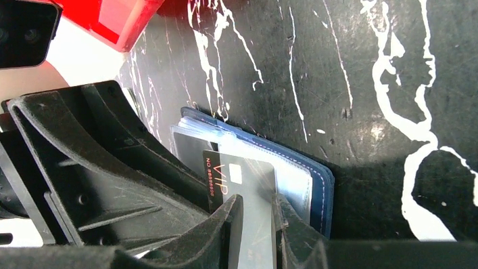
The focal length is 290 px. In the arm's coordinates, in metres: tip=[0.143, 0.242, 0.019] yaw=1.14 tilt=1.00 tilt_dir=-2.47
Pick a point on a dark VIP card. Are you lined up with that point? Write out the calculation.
Dark VIP card: pixel (239, 175)
Spot straight below the gripper: (269, 194)
Gap right in the image ≈ -0.021 m
Gap up in the image ≈ 0.003 m
Image right, in the arm's axes = (cos(yaw), sin(yaw)) = (cos(1.14), sin(1.14)) = (0.418, 0.909)
Image up, in the arm's axes = (-sin(yaw), cos(yaw)) = (-0.909, 0.418)
Move = gap right × image right + gap up × image up = -0.021 × (0.418, 0.909) + 0.003 × (-0.909, 0.418) = (-0.012, -0.018) m
Goal = tip + move = (0.143, 0.242) + (-0.012, -0.018) = (0.131, 0.224) m
Distance to move = √((-0.012)² + (-0.018)²) = 0.022 m
Lined up (within 0.02 m)? 0.022 ≥ 0.02, so no
